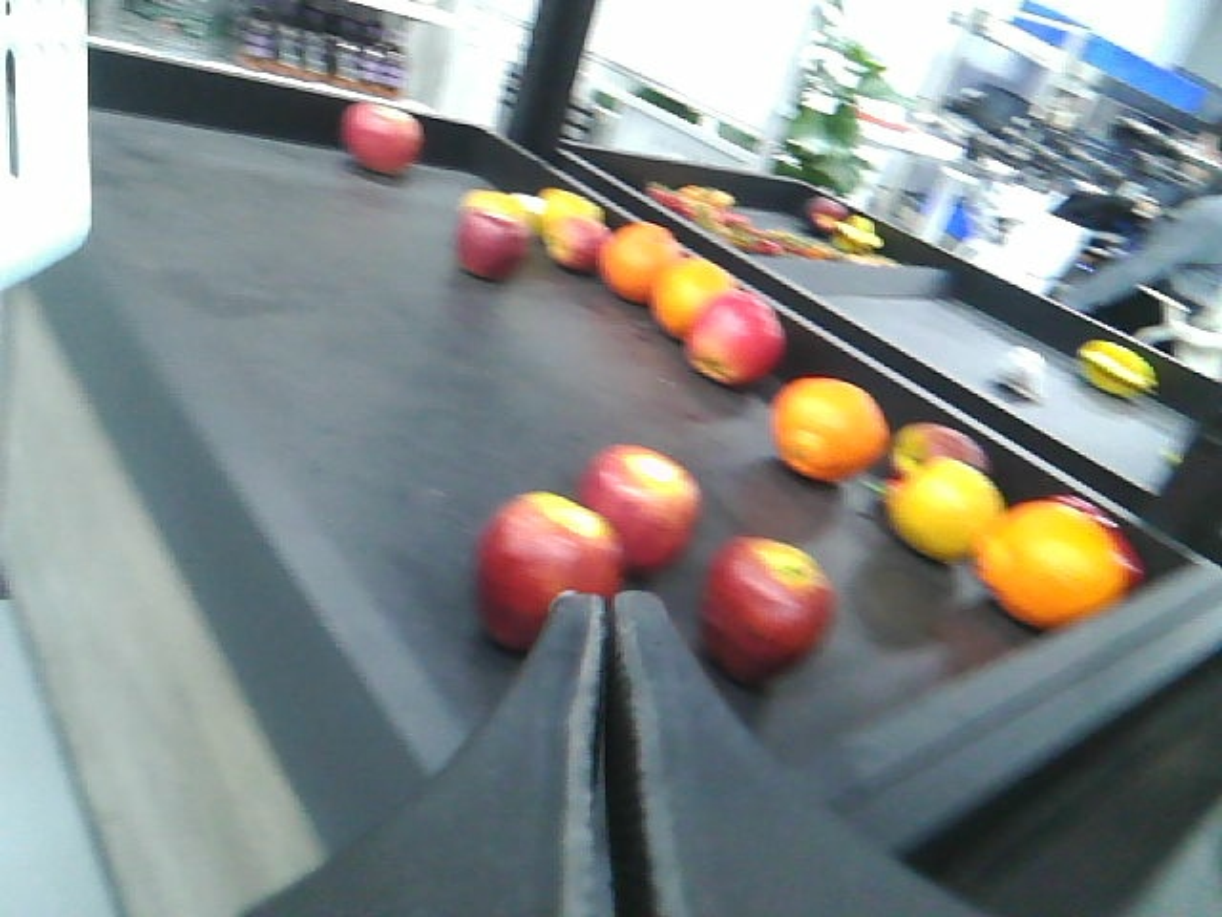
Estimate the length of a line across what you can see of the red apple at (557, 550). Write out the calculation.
Real span ≈ 7.8 cm
Endpoints: (480, 598), (605, 521)
Span in the image = √((605 − 480)² + (598 − 521)²) = 147 px
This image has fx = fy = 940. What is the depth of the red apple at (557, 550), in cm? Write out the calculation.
Distance = focal length × real span / span in the image = 940 × 7.8 / 147 = 49.9 cm
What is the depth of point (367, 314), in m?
0.87
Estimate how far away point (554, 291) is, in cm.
111.3
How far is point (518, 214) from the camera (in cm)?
111.5
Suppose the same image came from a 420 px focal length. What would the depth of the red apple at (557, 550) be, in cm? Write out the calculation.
Distance = focal length × real span / span in the image = 420 × 7.8 / 147 = 22.3 cm
